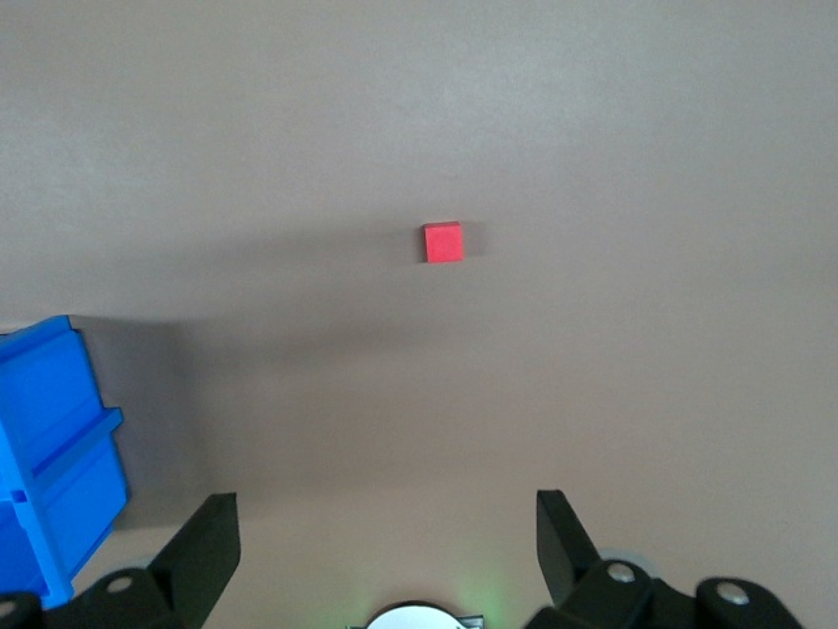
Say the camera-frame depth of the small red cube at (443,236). Maybe 49.8 centimeters.
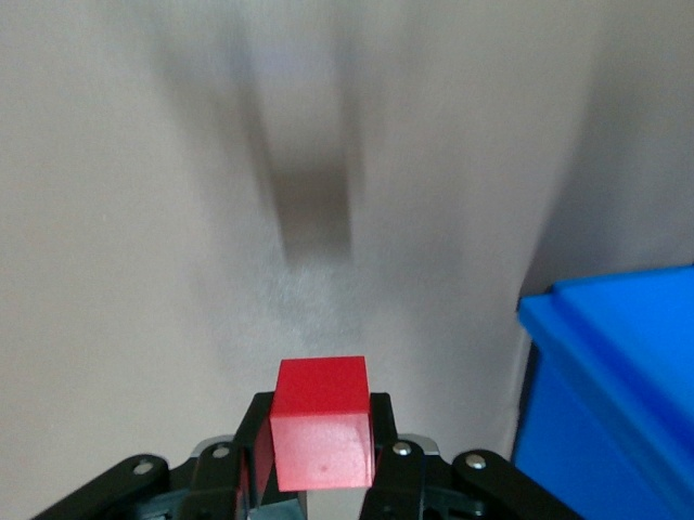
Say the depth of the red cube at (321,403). Maybe 14.9 centimeters.
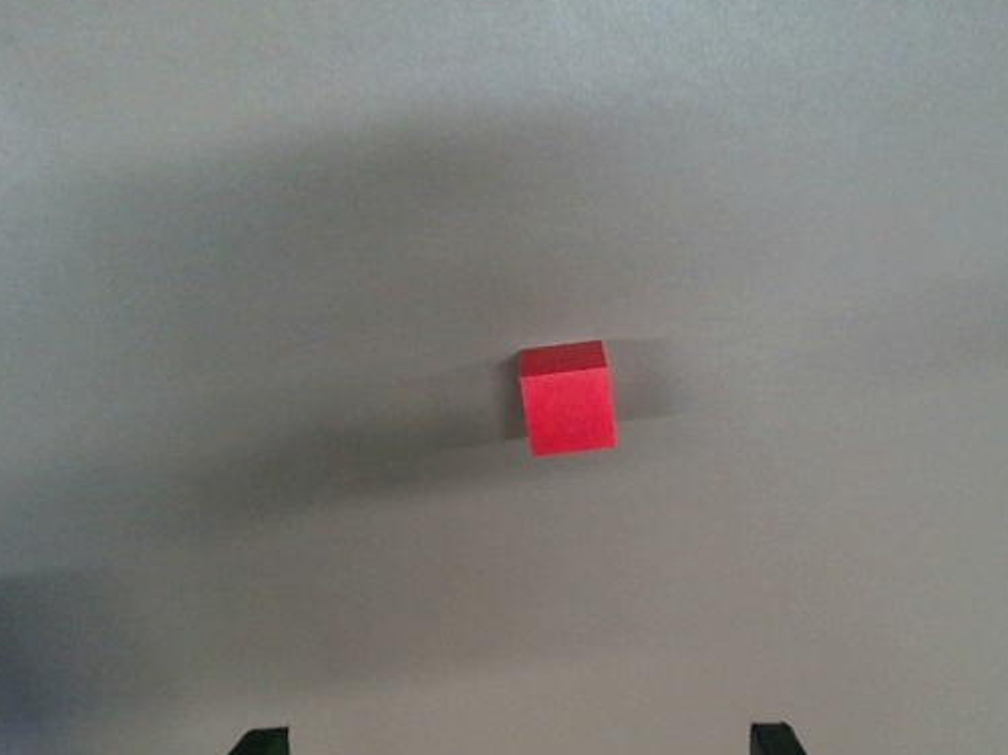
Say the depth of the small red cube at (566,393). Maybe 30.9 centimeters.
